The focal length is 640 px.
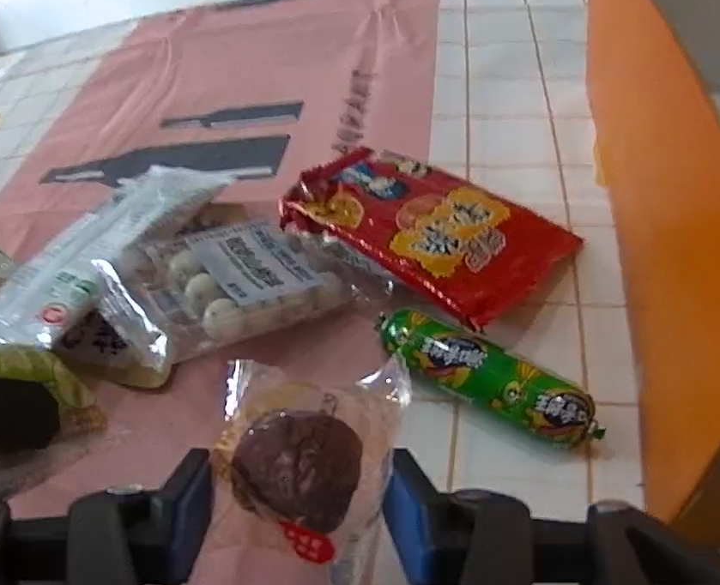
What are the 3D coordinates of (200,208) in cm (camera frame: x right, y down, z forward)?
(-7.7, -4.1, 30.2)

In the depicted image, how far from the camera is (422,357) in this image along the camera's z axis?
0.23 meters

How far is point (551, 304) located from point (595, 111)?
14.2 cm

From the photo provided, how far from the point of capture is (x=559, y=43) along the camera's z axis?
0.42 metres

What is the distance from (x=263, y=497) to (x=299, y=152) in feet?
0.90

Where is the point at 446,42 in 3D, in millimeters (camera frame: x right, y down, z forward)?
(65, -181, 441)

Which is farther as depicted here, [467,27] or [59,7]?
[59,7]

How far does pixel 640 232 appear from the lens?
0.24m

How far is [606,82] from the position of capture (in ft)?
1.00

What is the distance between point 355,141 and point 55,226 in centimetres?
18.7

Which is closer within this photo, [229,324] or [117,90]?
[229,324]

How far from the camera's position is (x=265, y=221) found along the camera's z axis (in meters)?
0.29

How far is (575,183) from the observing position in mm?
318

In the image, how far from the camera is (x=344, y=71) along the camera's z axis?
42.9 centimetres

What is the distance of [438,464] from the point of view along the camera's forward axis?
22.3cm

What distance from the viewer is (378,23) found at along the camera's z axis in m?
0.48

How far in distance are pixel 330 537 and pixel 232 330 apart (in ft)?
0.43

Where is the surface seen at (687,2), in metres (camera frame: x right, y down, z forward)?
(0.199, -0.173, 0.321)

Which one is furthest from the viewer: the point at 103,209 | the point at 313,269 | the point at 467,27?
the point at 467,27

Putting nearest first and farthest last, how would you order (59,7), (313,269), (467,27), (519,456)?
(519,456) < (313,269) < (467,27) < (59,7)

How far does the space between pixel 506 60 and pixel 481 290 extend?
23.8cm

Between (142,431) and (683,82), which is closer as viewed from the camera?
(683,82)

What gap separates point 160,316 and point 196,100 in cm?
24.3
